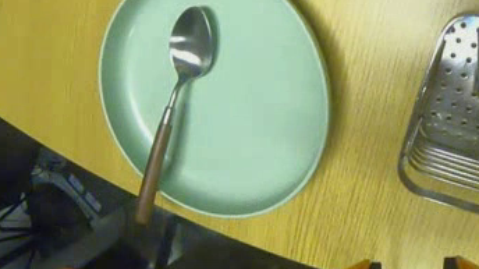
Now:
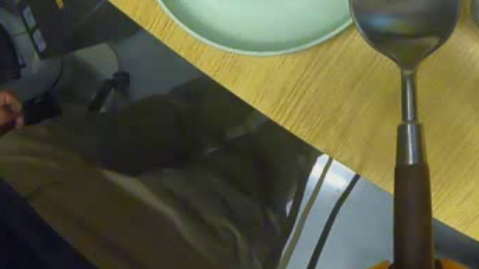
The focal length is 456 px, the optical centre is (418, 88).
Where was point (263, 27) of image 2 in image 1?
[248, 187]
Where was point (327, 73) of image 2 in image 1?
[320, 210]
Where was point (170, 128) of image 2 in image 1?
[229, 262]
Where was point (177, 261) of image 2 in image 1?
out of view
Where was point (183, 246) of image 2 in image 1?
out of view
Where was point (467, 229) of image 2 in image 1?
out of view
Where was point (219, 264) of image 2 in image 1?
out of view
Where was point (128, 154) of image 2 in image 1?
out of view
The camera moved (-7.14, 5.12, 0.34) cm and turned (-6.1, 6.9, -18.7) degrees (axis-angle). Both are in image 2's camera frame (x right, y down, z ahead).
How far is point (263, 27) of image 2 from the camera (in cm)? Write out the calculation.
Same point in image 1: (248, 187)
Lens distortion: too large to triangulate
Estimated depth ~ 31.0 cm
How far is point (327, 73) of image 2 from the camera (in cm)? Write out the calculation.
Same point in image 1: (320, 210)
Lens distortion: too large to triangulate
Estimated depth ~ 33.0 cm
